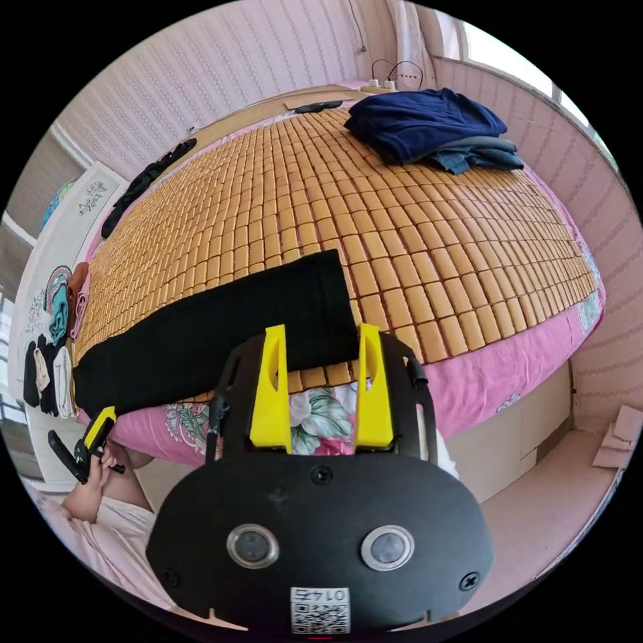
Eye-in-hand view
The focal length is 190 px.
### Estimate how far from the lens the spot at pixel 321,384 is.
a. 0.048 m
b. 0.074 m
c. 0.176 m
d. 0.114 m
c

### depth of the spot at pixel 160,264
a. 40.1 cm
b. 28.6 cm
b

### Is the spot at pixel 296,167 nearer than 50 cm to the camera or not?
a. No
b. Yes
b

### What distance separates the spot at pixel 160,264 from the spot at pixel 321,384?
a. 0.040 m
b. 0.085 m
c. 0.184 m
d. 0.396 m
d

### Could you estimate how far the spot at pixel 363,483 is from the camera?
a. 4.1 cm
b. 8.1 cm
a

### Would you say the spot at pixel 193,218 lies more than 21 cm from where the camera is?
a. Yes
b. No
a

